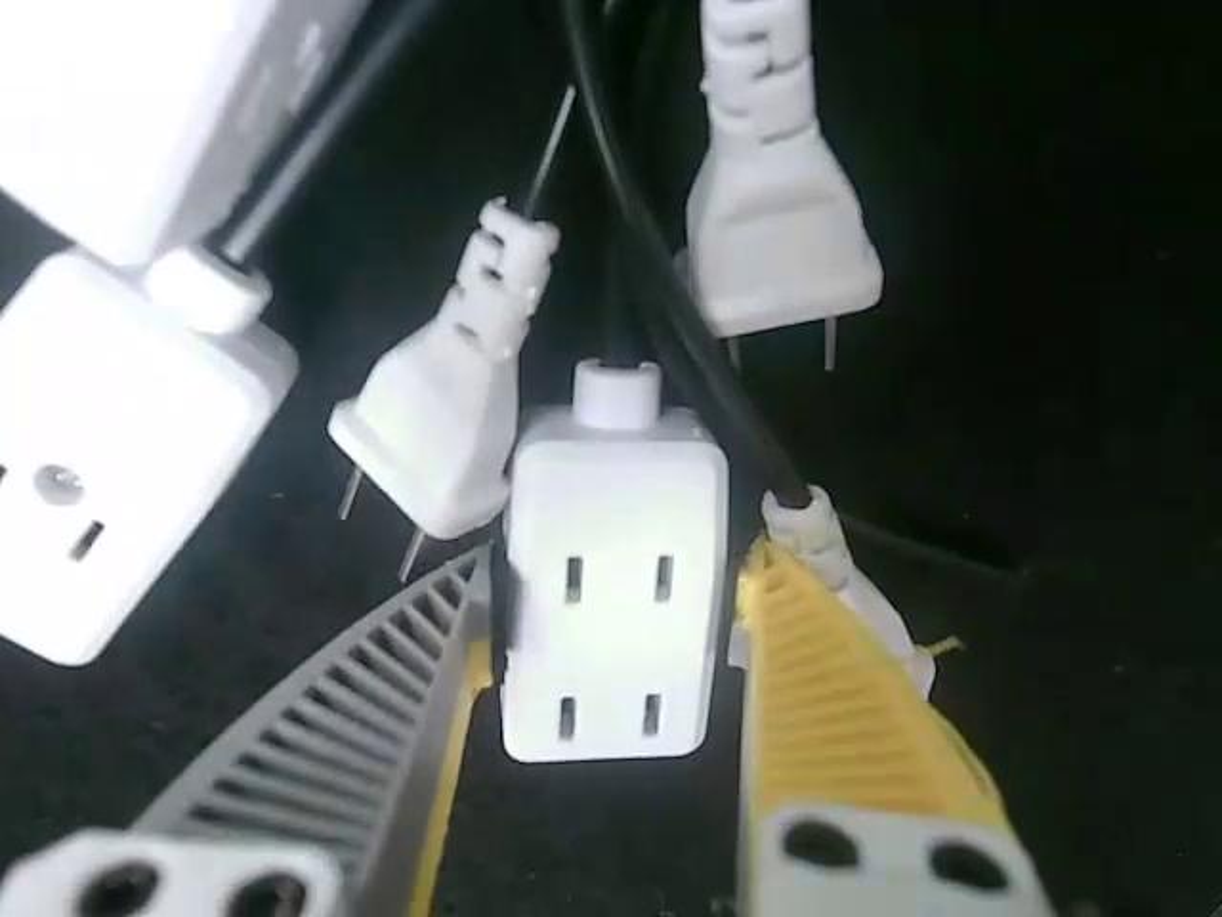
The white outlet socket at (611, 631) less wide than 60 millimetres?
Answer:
yes
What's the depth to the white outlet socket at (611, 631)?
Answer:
123 millimetres
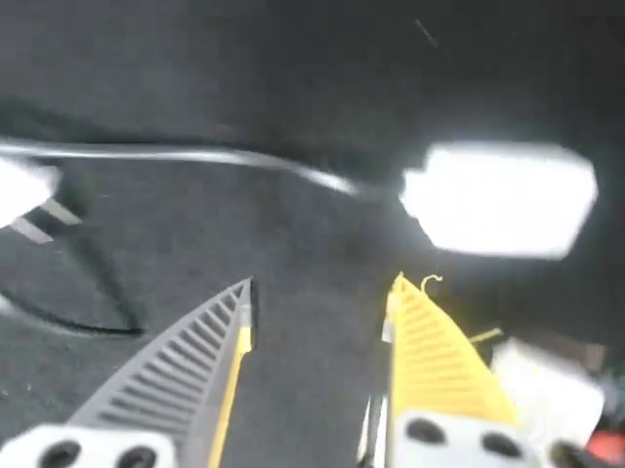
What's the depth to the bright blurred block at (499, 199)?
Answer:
162 millimetres
